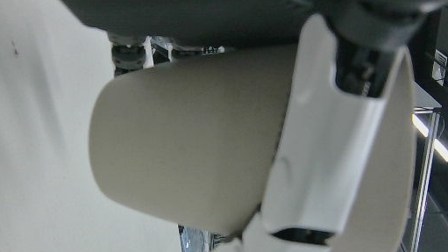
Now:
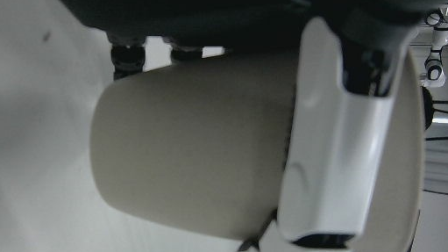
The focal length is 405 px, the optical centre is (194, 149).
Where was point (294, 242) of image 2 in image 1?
on the gripper
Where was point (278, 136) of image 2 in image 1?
moved
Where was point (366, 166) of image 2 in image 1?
moved
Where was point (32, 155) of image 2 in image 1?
out of view
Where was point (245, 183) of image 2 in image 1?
moved
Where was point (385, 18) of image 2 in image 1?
on the gripper
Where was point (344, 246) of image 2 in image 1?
on the gripper
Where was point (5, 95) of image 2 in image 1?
out of view
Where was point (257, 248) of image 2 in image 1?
on the gripper
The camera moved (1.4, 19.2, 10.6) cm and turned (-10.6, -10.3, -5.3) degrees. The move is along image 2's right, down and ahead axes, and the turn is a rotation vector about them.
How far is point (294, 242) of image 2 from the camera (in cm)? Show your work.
Match in image 1: it moves with the camera, so can't triangulate
Depth by eye ≈ 8.9 cm
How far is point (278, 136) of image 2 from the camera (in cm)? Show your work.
Match in image 1: it moved, so can't triangulate
Depth by eye ≈ 10.3 cm
